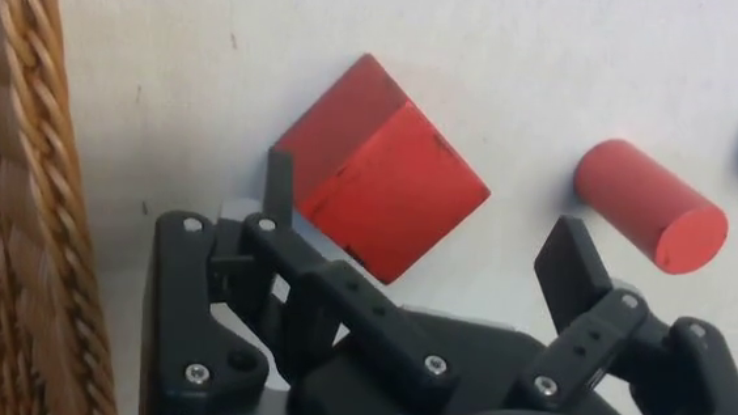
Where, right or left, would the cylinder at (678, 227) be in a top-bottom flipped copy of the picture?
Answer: Right
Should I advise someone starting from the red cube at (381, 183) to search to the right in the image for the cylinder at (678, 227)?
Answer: Yes
